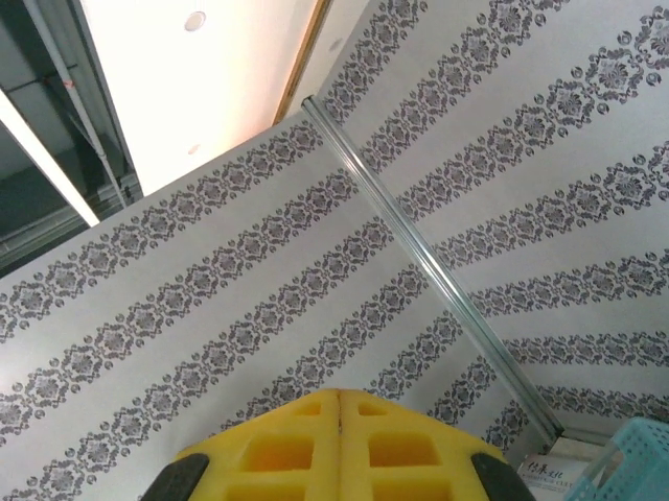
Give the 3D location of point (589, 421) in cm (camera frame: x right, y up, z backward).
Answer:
(54.2, -35.5, -86.7)

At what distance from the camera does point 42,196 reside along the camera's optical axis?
323.0cm

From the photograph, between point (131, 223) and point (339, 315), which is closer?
point (131, 223)

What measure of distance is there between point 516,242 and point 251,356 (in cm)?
53.3

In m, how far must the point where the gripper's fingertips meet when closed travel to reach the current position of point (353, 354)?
0.78

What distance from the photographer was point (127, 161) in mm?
3454

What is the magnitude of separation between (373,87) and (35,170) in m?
3.49

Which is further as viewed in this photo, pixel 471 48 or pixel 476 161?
pixel 476 161

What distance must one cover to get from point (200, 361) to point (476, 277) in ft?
1.90

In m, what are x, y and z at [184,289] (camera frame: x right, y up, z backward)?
(-0.280, -0.065, -0.765)

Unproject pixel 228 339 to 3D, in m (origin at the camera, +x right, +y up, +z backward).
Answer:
(-0.201, -0.160, -0.775)

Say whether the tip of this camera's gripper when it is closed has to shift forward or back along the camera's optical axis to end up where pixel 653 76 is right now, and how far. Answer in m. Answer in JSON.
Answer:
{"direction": "forward", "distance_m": 0.357}

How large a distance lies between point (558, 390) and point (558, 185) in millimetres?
506

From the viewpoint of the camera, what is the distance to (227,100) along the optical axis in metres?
3.19

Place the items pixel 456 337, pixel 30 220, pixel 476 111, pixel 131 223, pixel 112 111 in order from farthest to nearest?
pixel 30 220
pixel 112 111
pixel 456 337
pixel 131 223
pixel 476 111

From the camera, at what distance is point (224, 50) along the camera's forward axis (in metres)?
2.61

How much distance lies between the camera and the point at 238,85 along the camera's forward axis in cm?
308.7

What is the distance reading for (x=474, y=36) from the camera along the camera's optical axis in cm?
57.7

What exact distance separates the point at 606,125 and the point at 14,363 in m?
0.93

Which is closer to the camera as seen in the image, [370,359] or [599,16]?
[599,16]

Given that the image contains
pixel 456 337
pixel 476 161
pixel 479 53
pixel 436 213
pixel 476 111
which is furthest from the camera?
pixel 456 337

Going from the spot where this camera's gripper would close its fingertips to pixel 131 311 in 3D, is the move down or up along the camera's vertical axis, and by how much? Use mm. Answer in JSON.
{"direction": "down", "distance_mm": 65}

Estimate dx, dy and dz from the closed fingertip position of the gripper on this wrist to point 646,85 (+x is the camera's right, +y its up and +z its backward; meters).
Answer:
(0.351, 0.227, -0.365)

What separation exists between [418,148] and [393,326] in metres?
0.38

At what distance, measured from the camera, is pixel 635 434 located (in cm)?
70.5

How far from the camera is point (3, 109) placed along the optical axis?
1922mm

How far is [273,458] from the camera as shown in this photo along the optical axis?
73 mm
